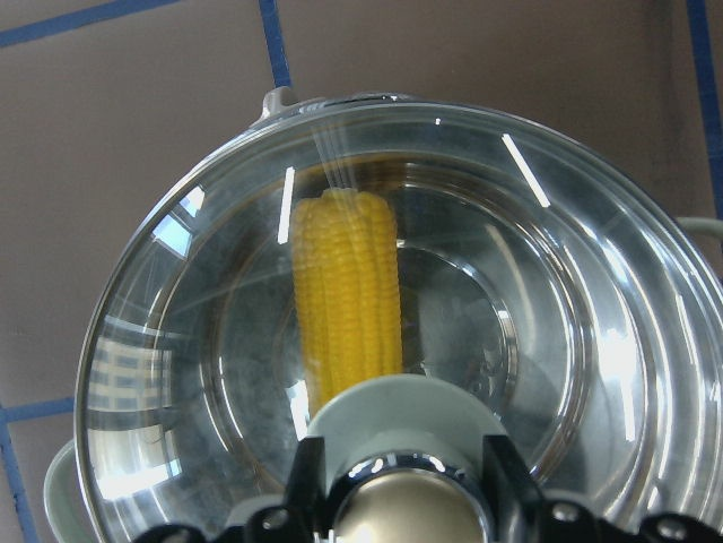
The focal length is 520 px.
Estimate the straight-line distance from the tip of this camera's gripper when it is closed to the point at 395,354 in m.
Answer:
0.080

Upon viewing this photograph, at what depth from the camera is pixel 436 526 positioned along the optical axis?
0.408ft

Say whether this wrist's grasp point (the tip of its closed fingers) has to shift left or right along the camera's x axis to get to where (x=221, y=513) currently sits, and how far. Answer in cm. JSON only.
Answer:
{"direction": "left", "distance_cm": 7.5}

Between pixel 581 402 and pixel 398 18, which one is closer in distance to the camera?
pixel 581 402

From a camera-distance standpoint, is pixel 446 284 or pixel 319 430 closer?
pixel 319 430

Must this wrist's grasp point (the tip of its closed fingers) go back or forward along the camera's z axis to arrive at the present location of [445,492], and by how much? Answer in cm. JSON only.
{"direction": "back", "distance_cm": 3.3}

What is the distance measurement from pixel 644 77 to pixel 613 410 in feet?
0.634

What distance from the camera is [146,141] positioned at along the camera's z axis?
0.322 metres

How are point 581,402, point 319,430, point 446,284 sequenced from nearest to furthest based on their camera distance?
point 319,430
point 581,402
point 446,284

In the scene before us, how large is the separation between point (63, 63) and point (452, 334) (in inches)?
11.29

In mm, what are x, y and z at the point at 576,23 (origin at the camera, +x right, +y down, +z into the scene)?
(119, -140, 297)

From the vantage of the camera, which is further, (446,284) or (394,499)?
(446,284)

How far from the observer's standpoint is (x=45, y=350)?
0.343 m

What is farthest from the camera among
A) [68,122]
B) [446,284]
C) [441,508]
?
[68,122]

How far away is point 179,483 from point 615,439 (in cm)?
18.6

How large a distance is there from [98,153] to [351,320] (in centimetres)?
21.0

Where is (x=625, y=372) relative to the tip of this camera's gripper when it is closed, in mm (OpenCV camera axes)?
(94, -18, 52)

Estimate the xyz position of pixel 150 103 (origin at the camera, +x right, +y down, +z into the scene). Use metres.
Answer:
(-0.133, -0.101, 0.320)

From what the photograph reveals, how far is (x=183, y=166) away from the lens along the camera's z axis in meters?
0.322

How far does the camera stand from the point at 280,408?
0.265 metres

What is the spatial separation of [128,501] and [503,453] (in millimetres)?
149

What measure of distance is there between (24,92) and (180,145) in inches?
4.16

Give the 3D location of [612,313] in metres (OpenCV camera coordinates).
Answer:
(0.097, 0.018, 0.207)

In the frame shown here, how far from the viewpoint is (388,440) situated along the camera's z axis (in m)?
0.136

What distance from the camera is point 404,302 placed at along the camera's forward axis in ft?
0.930

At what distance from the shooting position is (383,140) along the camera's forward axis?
18.8cm

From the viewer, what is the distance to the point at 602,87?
11.80 inches
